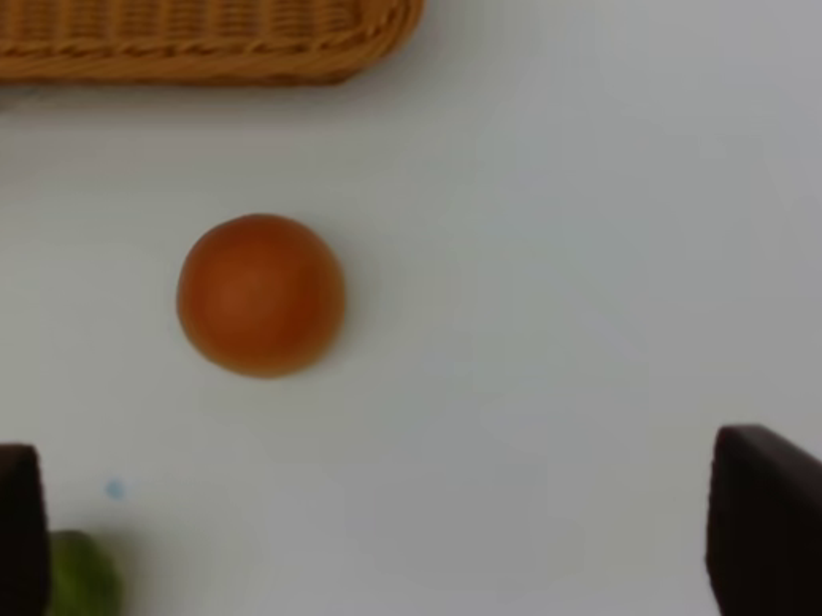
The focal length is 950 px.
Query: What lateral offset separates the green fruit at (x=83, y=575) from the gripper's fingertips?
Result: Left 10 cm
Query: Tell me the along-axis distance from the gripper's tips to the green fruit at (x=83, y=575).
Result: 17 cm
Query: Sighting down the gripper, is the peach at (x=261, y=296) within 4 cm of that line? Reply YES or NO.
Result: NO
